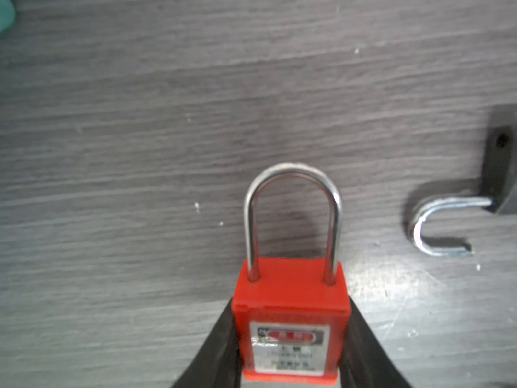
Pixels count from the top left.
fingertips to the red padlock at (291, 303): 1.1 in.
